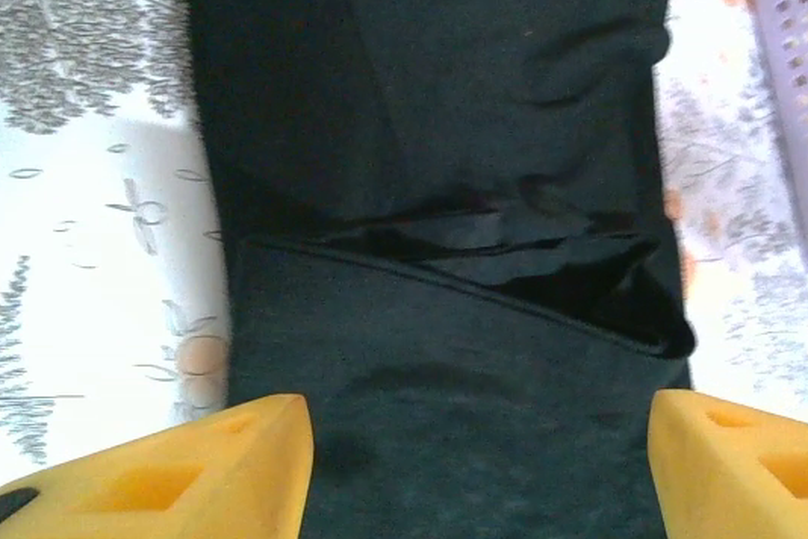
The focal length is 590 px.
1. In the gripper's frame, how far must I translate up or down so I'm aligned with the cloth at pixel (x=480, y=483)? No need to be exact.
The gripper's vertical error to the cloth at pixel (x=480, y=483), expressed in its own frame, is 11 centimetres down.
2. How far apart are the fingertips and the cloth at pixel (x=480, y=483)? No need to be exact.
The cloth at pixel (x=480, y=483) lies roughly 13 centimetres from the fingertips.
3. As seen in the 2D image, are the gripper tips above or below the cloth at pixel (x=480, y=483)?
The gripper tips appear above the cloth at pixel (x=480, y=483) in the 2D image.
